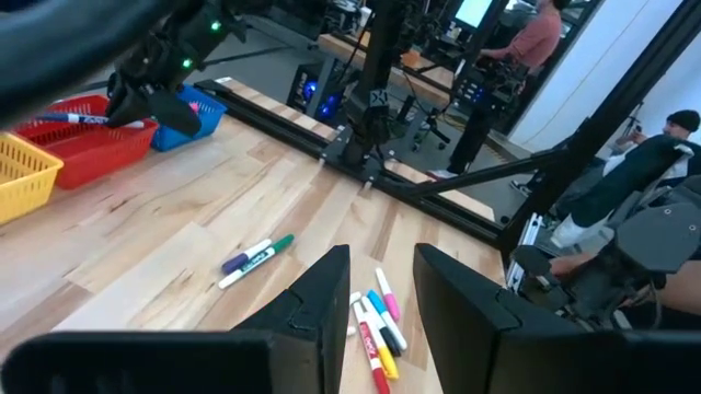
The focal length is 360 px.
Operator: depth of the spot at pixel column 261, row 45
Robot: 4.11 m.
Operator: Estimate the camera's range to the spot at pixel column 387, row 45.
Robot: 0.59 m.
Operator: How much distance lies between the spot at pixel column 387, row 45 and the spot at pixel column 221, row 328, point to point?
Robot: 0.49 m.
